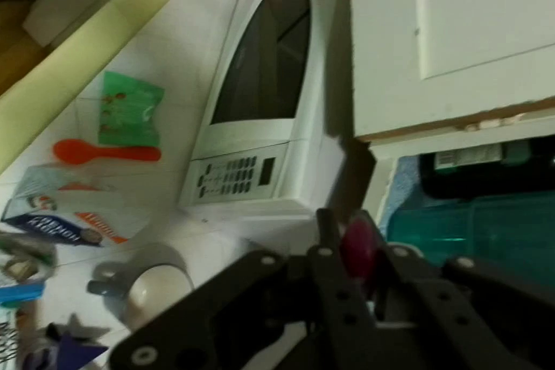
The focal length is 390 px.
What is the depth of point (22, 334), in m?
0.453
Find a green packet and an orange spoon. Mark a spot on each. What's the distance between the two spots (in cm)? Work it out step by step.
Green packet: pixel (130, 108), depth ≈ 56.5 cm
Orange spoon: pixel (106, 152), depth ≈ 55.0 cm
Gap across the image ≈ 7.1 cm
Depth gap = 56.5 − 55.0 = 1.5 cm
Total distance = √(gap across the image² + depth gap²) = √(7.1² + 1.5²) = 7.3 cm
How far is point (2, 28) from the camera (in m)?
1.301
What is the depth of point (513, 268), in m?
0.315
